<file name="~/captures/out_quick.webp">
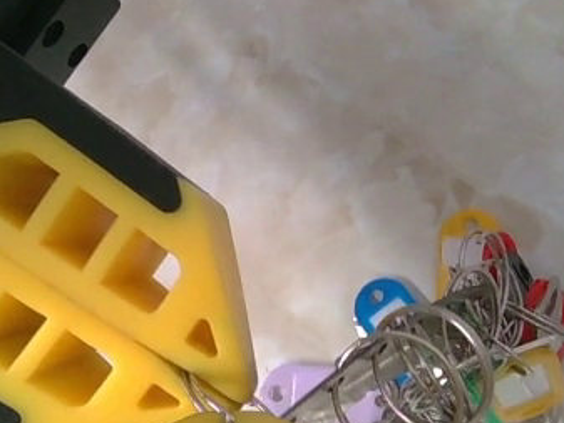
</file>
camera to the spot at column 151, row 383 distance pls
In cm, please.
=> 10.4 cm
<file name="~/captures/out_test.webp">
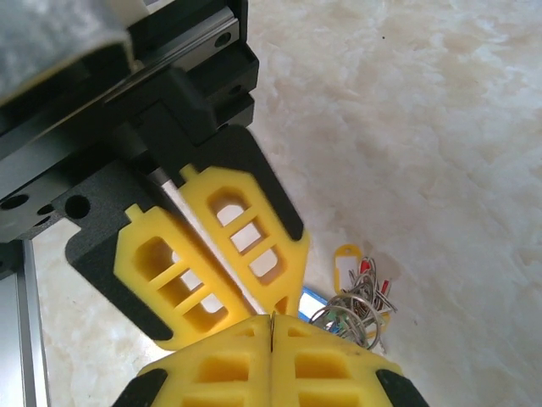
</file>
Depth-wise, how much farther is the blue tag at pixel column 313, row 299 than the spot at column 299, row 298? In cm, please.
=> 15.0 cm
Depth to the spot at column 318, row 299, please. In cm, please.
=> 26.1 cm
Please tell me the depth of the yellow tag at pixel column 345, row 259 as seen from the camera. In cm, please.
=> 27.3 cm
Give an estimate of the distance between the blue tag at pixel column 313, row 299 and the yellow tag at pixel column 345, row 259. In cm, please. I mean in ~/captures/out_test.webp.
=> 4.3 cm
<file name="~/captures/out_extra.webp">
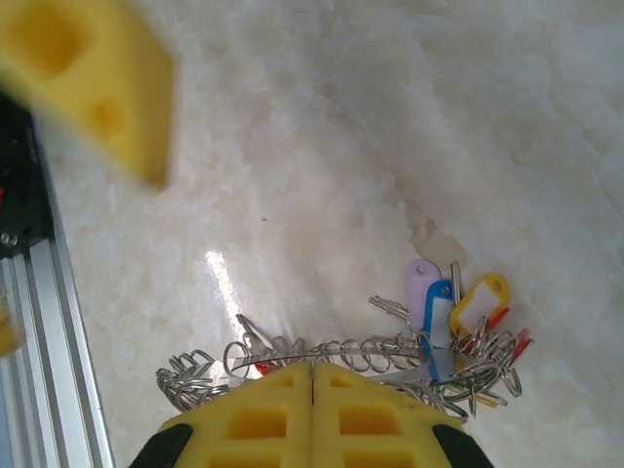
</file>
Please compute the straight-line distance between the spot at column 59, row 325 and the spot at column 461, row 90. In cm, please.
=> 36.8 cm
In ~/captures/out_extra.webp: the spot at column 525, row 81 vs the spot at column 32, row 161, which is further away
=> the spot at column 32, row 161
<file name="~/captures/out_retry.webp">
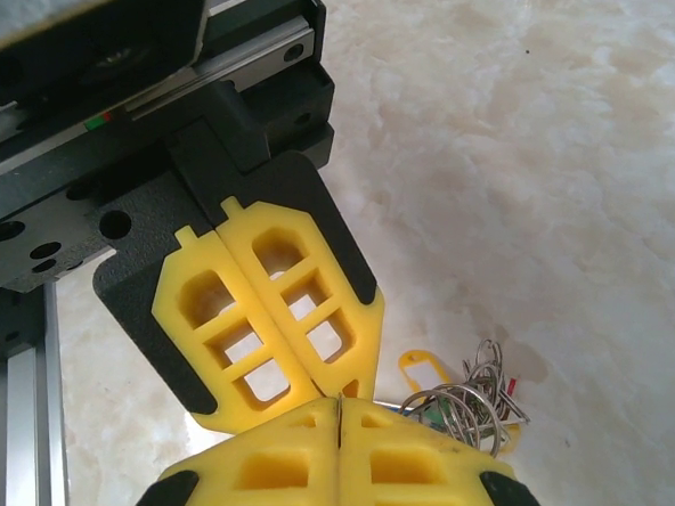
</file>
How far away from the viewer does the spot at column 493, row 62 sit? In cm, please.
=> 39.4 cm
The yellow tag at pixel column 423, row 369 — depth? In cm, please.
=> 26.9 cm
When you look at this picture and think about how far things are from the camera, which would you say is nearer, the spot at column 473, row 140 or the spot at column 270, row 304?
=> the spot at column 270, row 304
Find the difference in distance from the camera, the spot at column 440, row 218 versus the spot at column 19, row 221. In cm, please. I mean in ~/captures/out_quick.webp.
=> 16.4 cm
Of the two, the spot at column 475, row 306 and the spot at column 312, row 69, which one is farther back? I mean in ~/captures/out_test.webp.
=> the spot at column 312, row 69
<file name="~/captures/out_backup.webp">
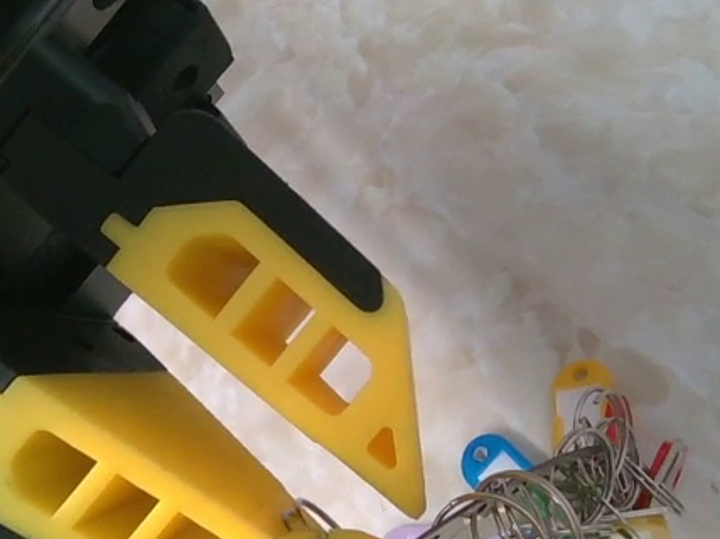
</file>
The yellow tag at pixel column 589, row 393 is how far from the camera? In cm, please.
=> 25.0 cm
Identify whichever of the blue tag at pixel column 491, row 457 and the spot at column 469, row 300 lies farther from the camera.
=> the spot at column 469, row 300
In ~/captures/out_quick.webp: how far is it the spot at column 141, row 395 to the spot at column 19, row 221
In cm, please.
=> 3.3 cm
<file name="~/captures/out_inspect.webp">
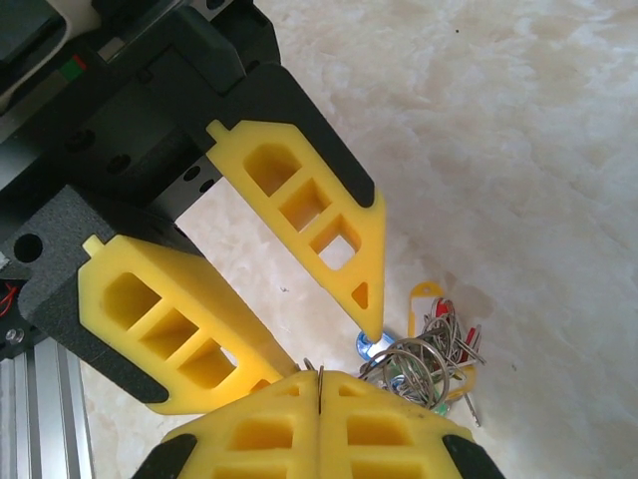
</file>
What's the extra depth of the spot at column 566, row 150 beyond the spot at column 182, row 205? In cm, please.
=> 15.2 cm
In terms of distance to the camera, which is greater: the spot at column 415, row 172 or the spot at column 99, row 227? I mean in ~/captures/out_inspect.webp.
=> the spot at column 415, row 172
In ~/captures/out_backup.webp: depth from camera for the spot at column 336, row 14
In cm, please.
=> 41.1 cm
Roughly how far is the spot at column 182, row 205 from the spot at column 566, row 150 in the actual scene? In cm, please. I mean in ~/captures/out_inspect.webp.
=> 28.4 cm
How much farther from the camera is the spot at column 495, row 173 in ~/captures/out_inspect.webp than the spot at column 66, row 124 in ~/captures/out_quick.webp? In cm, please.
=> 20.2 cm
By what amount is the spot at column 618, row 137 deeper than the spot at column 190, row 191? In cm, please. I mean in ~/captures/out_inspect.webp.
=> 14.9 cm
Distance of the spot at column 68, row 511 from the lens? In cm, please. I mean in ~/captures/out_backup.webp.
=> 9.3 cm
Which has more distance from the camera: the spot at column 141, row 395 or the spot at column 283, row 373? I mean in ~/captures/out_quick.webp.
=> the spot at column 283, row 373
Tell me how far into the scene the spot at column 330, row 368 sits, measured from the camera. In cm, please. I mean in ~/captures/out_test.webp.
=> 7.2 cm
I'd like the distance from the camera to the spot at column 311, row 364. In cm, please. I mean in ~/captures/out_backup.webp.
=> 10.3 cm
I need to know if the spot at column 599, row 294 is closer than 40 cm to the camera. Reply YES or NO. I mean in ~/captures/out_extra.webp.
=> YES
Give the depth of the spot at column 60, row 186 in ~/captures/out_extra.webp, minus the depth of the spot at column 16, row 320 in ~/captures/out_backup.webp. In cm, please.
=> 24.2 cm
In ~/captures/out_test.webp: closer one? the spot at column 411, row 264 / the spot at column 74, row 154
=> the spot at column 74, row 154
